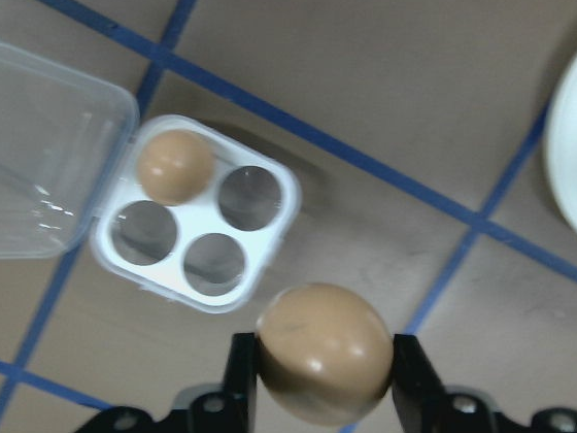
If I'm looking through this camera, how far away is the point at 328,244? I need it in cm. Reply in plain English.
The camera is 35.0 centimetres from the point at 328,244.
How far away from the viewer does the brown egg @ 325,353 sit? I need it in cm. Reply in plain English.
Depth: 13.7 centimetres.
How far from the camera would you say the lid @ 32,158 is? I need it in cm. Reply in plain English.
It's about 29.8 centimetres away.
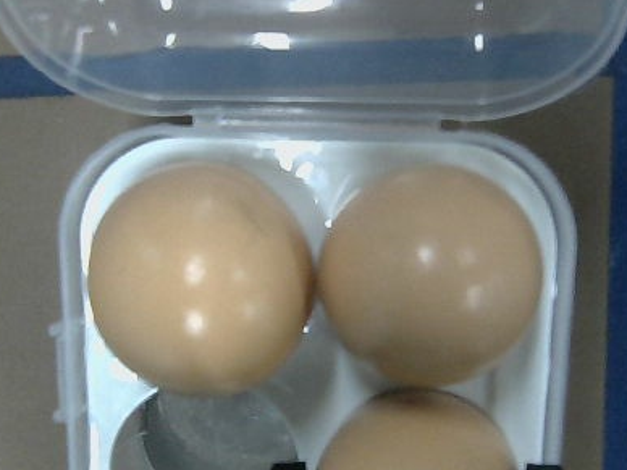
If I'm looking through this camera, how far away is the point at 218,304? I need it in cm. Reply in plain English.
The camera is 12.6 centimetres from the point at 218,304.
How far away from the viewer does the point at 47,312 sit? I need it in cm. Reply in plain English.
Depth: 19.0 centimetres.
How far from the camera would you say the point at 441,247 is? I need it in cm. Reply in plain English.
It's about 12.7 centimetres away.
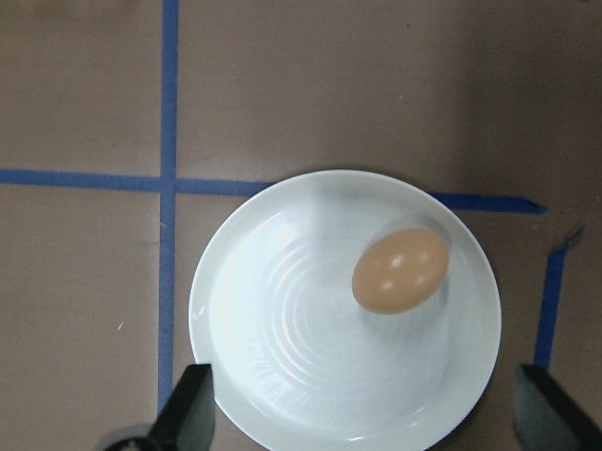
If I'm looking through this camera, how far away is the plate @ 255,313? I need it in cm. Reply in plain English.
The camera is 30.5 centimetres from the plate @ 255,313.
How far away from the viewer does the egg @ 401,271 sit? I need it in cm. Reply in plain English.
Depth: 28.0 centimetres.
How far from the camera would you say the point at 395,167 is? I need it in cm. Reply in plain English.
It's about 28.7 centimetres away.
